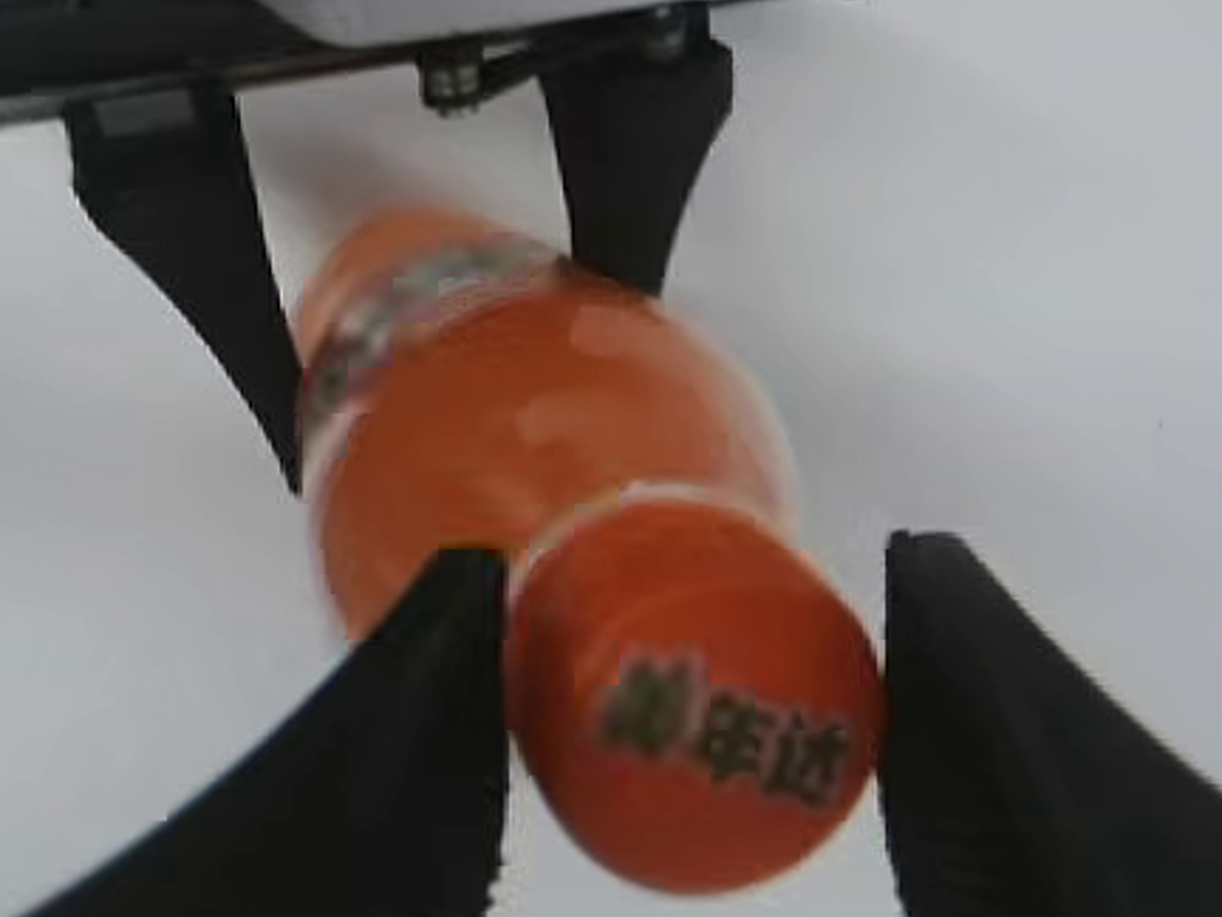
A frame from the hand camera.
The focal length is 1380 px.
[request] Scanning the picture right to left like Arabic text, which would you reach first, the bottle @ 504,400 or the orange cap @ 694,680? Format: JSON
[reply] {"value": "the orange cap"}
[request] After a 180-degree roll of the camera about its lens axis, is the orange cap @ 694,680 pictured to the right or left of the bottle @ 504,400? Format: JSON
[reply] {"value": "left"}
